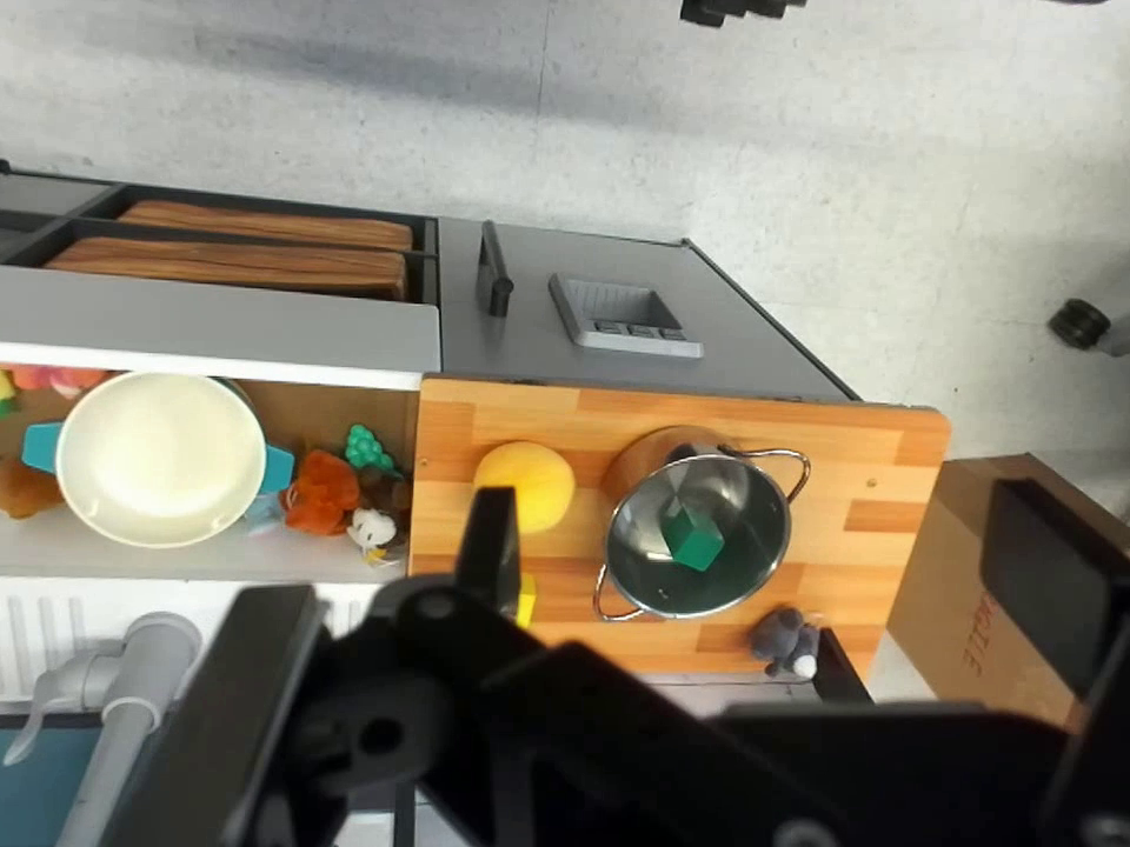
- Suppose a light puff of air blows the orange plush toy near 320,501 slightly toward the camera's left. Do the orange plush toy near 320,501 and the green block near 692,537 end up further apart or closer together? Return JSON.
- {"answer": "further apart"}
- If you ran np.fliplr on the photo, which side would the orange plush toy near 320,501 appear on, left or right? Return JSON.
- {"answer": "right"}
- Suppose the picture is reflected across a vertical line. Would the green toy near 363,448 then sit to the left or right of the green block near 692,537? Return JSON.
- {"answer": "right"}
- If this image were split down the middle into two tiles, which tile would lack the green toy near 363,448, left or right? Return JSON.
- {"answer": "right"}
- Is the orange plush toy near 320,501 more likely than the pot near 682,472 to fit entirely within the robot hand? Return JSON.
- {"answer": "yes"}
